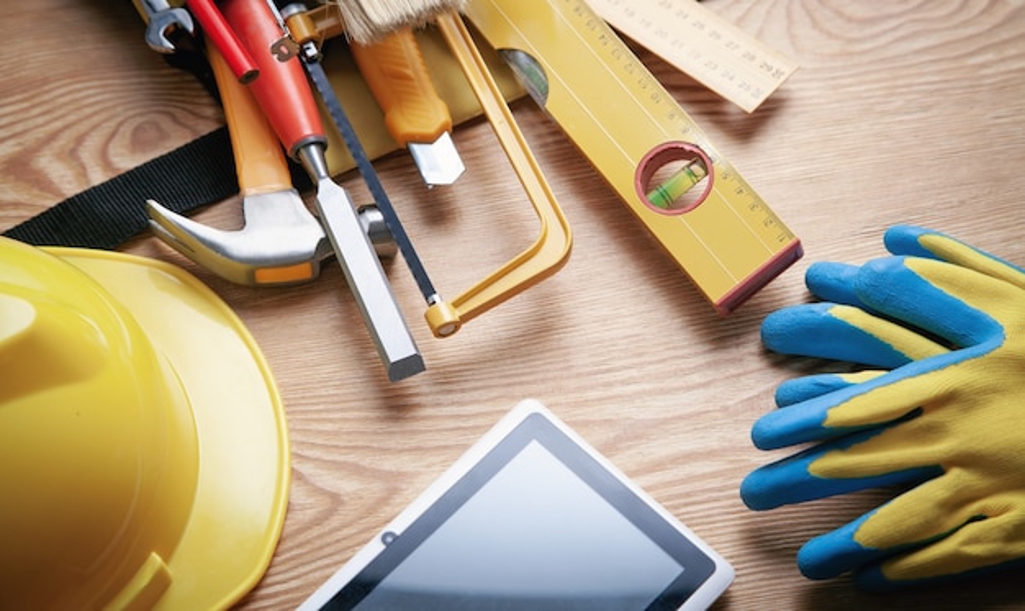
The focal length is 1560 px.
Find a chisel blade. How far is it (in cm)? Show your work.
Pixel: (367, 282)
Endpoints: (321, 179), (410, 375)
Size in the image = √((410 − 321)² + (375 − 179)²) = 215 px
True size ≈ 10.8 cm
Depth = focal length × true size ÷ size in the image = 1560 × 10.8 ÷ 215 = 78.4 cm
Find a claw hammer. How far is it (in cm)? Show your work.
Pixel: (262, 207)
Endpoints: (210, 46), (288, 282)
Size in the image = √((288 − 210)² + (282 − 46)²) = 249 px
True size ≈ 12.9 cm
Depth = focal length × true size ÷ size in the image = 1560 × 12.9 ÷ 249 = 80.8 cm
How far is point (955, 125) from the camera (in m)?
0.878
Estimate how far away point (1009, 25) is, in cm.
90.3
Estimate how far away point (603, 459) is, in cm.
78.9
